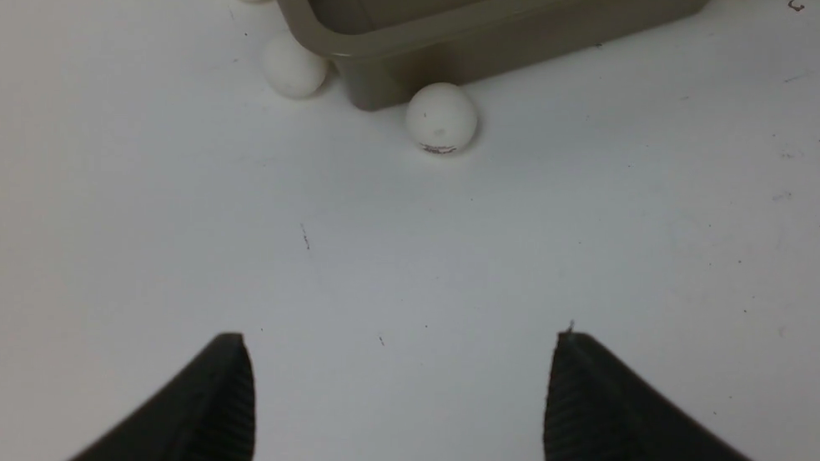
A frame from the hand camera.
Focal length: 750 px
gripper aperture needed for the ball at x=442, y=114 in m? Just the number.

0.040

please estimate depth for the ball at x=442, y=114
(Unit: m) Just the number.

0.414

